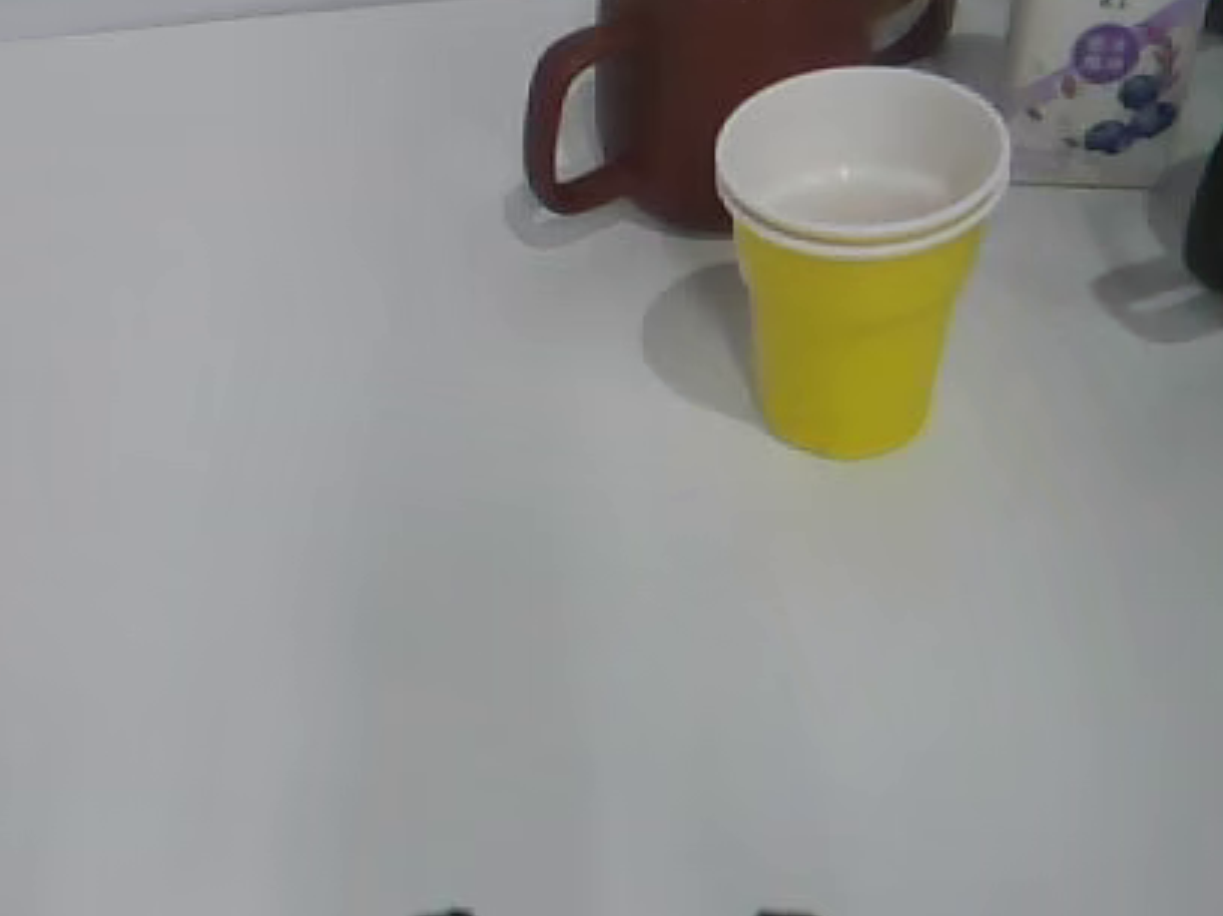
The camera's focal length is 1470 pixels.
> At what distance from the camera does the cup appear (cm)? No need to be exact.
35
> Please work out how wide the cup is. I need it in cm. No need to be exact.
6
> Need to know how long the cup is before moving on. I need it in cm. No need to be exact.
10
